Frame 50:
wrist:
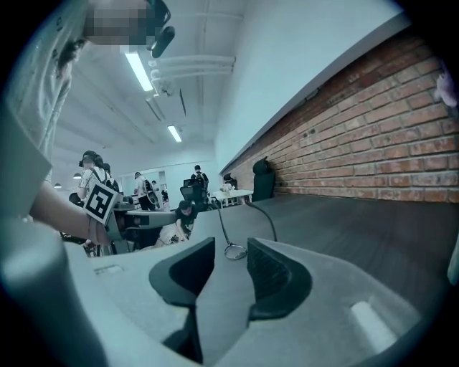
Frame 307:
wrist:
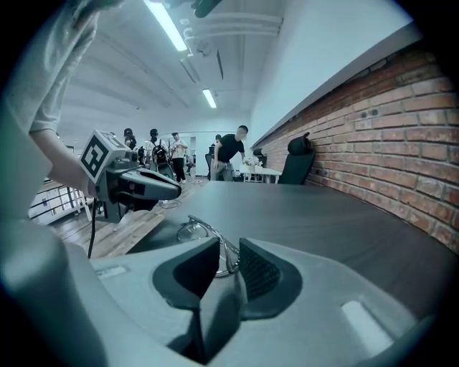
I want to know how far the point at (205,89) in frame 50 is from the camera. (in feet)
The depth is 6.6 ft.
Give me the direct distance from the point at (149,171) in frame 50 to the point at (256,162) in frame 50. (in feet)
It comes to 16.2 ft.
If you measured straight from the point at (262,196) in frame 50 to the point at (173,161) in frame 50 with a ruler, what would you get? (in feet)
Roughly 14.7 ft.
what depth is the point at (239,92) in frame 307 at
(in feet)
The camera is 9.7 ft from the point at (239,92) in frame 307.
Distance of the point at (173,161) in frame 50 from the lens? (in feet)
Roughly 14.4 ft from the viewpoint.
